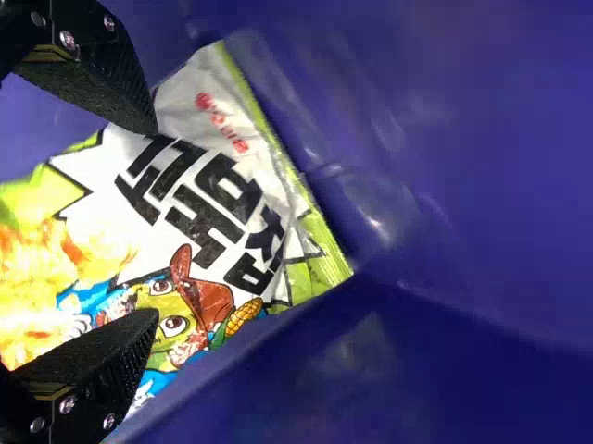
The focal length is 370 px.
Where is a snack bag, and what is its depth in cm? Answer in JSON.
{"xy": [192, 221], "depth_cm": 19.8}
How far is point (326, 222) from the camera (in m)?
0.25
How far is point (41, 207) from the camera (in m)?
0.19
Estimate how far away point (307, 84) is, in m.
0.18
